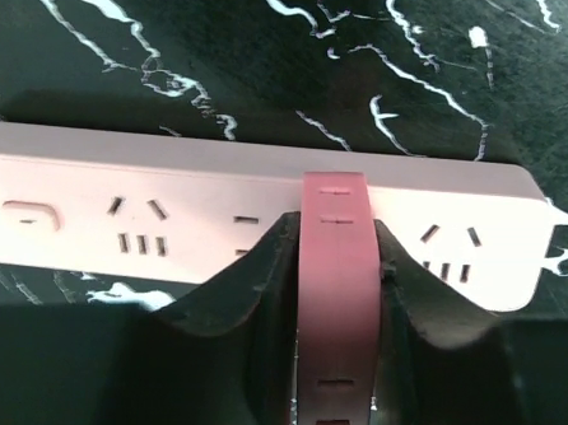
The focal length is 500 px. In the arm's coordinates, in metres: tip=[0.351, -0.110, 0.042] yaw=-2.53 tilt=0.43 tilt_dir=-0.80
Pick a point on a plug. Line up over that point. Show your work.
Plug: at (338, 330)
Going straight down, the gripper lands at: (335, 233)
Gap right in the image ≈ 0.005 m
Gap up in the image ≈ 0.011 m (as if seen from straight overhead; perspective puts the point's pixel below the landing spot)
Image right, in the arm's axes = (cos(yaw), sin(yaw)) = (cos(-2.53), sin(-2.53)) = (-0.819, -0.574)
Image up, in the arm's axes = (-sin(yaw), cos(yaw)) = (0.574, -0.819)
Move = gap right × image right + gap up × image up = 0.005 × (-0.819, -0.574) + 0.011 × (0.574, -0.819) = (0.002, -0.012) m
New position = tip + move = (0.351, -0.110) + (0.002, -0.012) = (0.353, -0.122) m
Length of the move = √(0.002² + (-0.012)²) = 0.012 m
Lined up before the move (within 0.02 m)? 0.012 < 0.02, so yes
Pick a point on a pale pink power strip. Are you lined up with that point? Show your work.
Pale pink power strip: at (85, 222)
Going straight down, the gripper lands at: (335, 233)
Gap right in the image ≈ -0.076 m
Gap up in the image ≈ 0.001 m
Image right, in the arm's axes = (cos(yaw), sin(yaw)) = (cos(-2.53), sin(-2.53)) = (-0.819, -0.574)
Image up, in the arm's axes = (-sin(yaw), cos(yaw)) = (0.574, -0.819)
Move = gap right × image right + gap up × image up = -0.076 × (-0.819, -0.574) + 0.001 × (0.574, -0.819) = (0.063, 0.043) m
New position = tip + move = (0.351, -0.110) + (0.063, 0.043) = (0.414, -0.067) m
Length of the move = √(0.063² + 0.043²) = 0.076 m
Lined up (within 0.02 m)? 0.076 ≥ 0.02, so no
